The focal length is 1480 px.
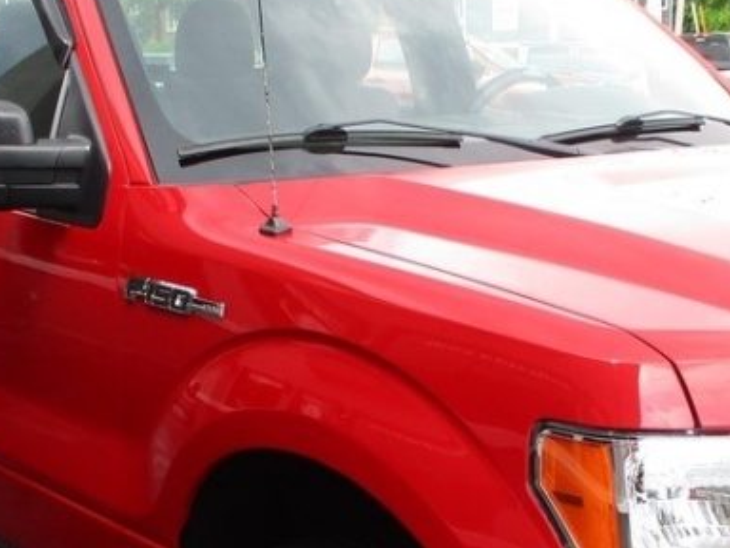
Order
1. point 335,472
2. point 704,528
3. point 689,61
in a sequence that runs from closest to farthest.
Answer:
point 704,528 → point 335,472 → point 689,61

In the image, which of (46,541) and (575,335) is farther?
(46,541)

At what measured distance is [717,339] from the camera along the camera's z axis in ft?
6.96

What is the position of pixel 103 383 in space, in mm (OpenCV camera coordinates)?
(-548, 232, 3140)

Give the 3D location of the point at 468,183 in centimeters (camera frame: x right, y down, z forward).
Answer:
(21, -18, 296)

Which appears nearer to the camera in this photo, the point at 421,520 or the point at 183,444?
the point at 421,520

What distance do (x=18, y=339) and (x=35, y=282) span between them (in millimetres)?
184

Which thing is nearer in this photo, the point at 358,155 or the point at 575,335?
the point at 575,335

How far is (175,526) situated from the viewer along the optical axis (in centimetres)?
296

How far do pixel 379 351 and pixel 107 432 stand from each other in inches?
38.2

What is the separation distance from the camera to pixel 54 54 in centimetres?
348

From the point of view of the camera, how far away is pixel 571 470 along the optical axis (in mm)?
2095

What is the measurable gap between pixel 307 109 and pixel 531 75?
0.69 m

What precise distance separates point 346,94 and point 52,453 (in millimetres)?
1050

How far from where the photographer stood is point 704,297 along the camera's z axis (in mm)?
2260

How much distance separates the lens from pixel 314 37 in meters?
3.47

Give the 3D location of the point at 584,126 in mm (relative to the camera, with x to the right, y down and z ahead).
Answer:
(526, -350, 3545)

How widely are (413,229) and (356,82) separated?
0.79 meters

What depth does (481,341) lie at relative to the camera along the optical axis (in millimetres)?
2234

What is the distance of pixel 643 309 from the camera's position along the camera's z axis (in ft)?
7.29

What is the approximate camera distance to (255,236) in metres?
2.77

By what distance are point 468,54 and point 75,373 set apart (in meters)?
1.24

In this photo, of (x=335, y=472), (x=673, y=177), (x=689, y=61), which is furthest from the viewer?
(x=689, y=61)
